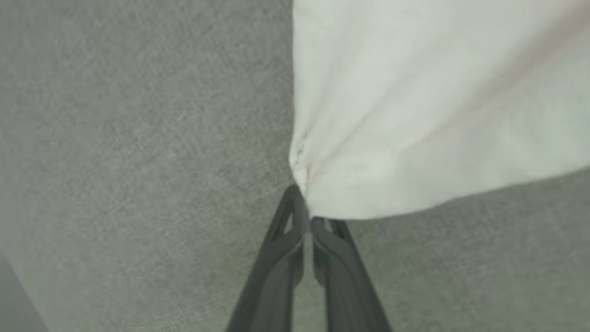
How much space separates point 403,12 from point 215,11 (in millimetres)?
63

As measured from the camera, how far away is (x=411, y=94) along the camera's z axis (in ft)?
0.31

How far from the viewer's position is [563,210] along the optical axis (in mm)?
91

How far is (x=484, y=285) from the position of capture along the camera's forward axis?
0.334ft

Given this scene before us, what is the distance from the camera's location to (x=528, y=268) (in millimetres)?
97

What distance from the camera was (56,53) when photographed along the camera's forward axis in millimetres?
137

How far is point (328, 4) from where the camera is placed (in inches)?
3.76

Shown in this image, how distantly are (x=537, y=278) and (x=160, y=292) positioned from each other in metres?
0.15

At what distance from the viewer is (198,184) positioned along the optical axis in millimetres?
124

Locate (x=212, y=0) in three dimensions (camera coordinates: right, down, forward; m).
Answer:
(-0.029, -0.058, 0.109)

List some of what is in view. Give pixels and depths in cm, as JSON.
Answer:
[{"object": "white sleeve", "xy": [460, 83], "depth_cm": 9.1}]

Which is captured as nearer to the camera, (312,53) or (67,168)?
(312,53)

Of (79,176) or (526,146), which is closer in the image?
(526,146)

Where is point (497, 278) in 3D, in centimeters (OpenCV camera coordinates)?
(6.8, 3.8, 10.0)

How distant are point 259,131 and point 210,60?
0.104 feet

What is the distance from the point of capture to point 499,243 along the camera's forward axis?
0.10m

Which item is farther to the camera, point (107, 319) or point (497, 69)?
point (107, 319)

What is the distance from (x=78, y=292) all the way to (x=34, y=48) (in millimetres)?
127
